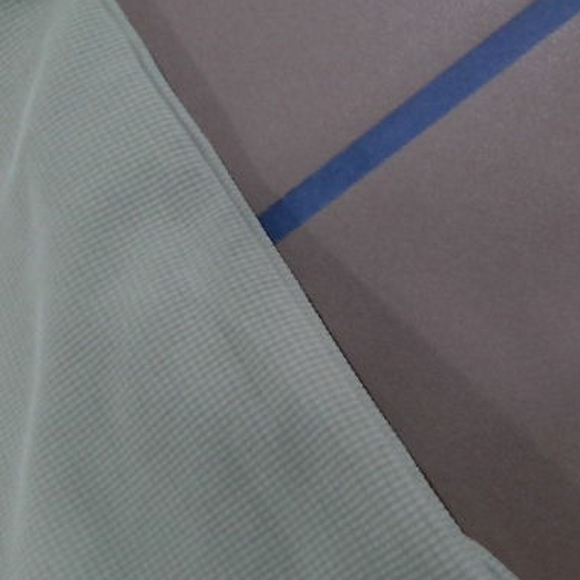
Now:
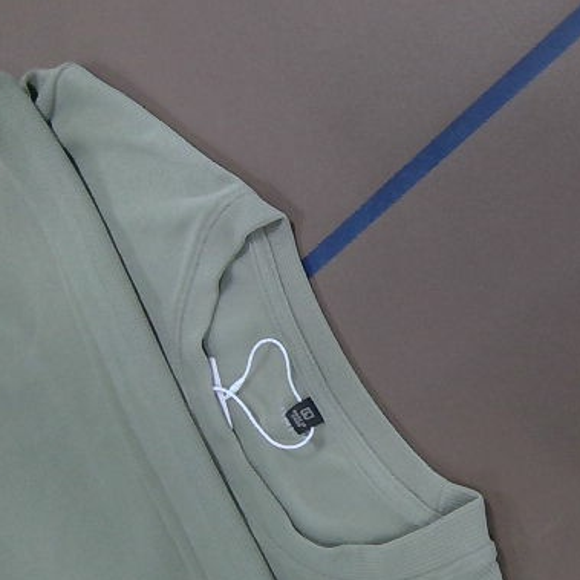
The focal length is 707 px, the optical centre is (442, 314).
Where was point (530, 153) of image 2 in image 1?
[514, 172]
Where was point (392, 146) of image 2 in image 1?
[289, 149]
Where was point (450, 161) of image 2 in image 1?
[381, 178]
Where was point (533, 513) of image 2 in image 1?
out of view
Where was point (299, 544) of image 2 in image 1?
out of view
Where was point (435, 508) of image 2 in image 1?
out of view
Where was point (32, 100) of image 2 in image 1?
out of view
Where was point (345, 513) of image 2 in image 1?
out of view
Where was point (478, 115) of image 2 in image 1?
[431, 108]
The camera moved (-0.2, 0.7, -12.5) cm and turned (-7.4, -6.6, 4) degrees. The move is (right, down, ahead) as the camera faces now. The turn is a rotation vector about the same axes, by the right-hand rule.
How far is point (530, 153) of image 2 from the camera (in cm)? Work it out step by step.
In image 1: (514, 172)
Lens distortion: small
With the camera's turn undone = (514, 172) rotated by (7.4, 6.6, -4) degrees = (588, 62)
Disparity in y = 62 − 153 = -91 px
Pixels from centre = 62 − 314 = -252 px
Depth = (focal length × move down − pixels from centre × move ahead) / disparity = (707 × 0.7 − (-252) × (-12.5)) / (-91) = (494.9 − 3150) / (-91) = -2655.1 / (-91) = 29.2 cm
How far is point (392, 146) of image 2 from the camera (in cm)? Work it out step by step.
In image 1: (289, 149)
Lens distortion: small
With the camera's turn undone = (289, 149) rotated by (7.4, 6.6, -4) degrees = (354, 62)
Disparity in y = 62 − 146 = -84 px
Pixels from centre = 62 − 314 = -252 px
Depth = (focal length × move down − pixels from centre × move ahead) / disparity = (707 × 0.7 − (-252) × (-12.5)) / (-84) = (494.9 − 3150) / (-84) = -2655.1 / (-84) = 31.6 cm
